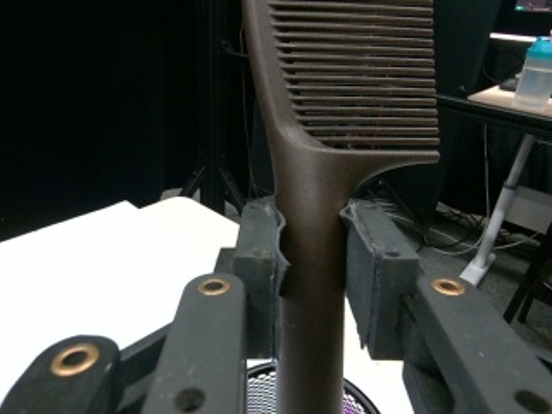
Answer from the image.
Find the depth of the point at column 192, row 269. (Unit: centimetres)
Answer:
41.5 cm
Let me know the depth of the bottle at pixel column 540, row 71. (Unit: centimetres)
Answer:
89.9 cm
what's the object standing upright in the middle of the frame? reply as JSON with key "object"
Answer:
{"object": "comb"}
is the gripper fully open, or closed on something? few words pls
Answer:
closed on something
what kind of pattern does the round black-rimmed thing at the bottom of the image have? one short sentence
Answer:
It has a mesh pattern full of small holes.
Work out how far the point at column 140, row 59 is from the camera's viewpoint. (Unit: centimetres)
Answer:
127.9 cm
